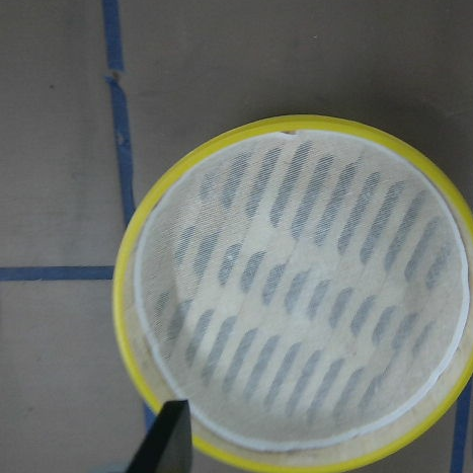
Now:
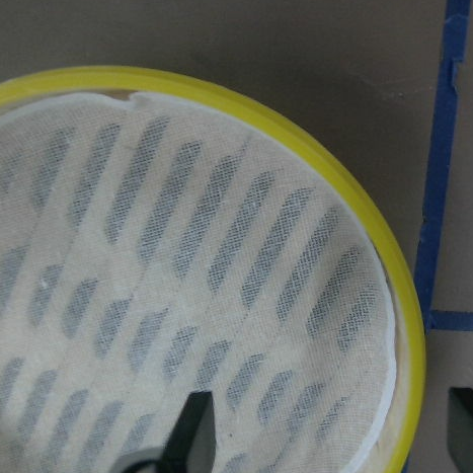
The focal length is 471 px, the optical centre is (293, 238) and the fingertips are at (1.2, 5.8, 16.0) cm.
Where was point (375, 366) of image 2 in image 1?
[453, 297]
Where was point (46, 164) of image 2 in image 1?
[233, 177]
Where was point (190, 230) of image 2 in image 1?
[327, 214]
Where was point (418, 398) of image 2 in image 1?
out of view
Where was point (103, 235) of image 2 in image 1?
[270, 221]
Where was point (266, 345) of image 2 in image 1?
[378, 289]
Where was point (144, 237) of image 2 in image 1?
[296, 221]
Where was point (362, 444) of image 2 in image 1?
[446, 351]
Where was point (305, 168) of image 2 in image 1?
[403, 167]
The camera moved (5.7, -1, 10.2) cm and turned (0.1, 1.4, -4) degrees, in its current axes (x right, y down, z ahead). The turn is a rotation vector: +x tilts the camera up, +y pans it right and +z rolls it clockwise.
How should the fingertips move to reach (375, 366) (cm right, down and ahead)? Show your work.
Same point in image 1: (453, 297)
Lens distortion: small
With the camera's turn undone = (453, 297) rotated by (-0.1, -1.4, 4) degrees = (436, 308)
Disparity in x = 436 − 375 = 61 px
Pixels from centre = 436 − 293 = 143 px
Depth = (focal length × move right − pixels from centre × move ahead) / disparity = (471 × 5.7 − 143 × 10.2) / 61 = (2684.7 − 1458.6) / 61 = 1226.1 / 61 = 20.1 cm
Right of the camera = (x − centre x) × depth / focal length = (375 − 293) × 20.1 / 471 = 3.5 cm
Down from the camera = (y − centre y) × depth / focal length = (366 − 238) × 20.1 / 471 = 5.5 cm
From the fingertips = (right, down, depth) − fingertips = (3.5, 5.5, 20.1) − (1.2, 5.8, 16.0) = (2.3, -0.3, 4.1) cm
Between the fingers? no
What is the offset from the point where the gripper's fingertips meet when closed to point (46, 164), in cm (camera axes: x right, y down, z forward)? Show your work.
Same point in image 1: (233, 177)
Lens distortion: small
With the camera's turn undone = (233, 177) rotated by (-0.1, -1.4, 4) degrees = (226, 173)
Disparity in x = 226 − 46 = 180 px
Pixels from centre = 226 − 293 = -67 px
Depth = (focal length × move right − pixels from centre × move ahead) / disparity = (471 × 5.7 − (-67) × 10.2) / 180 = (2684.7 − (-683.4)) / 180 = 3368.1 / 180 = 18.7 cm
Right of the camera = (x − centre x) × depth / focal length = (46 − 293) × 18.7 / 471 = -9.8 cm
Down from the camera = (y − centre y) × depth / focal length = (164 − 238) × 18.7 / 471 = -2.9 cm
From the fingertips = (right, down, depth) − fingertips = (-9.8, -2.9, 18.7) − (1.2, 5.8, 16.0) = (-11.0, -8.7, 2.7) cm
Between the fingers? no
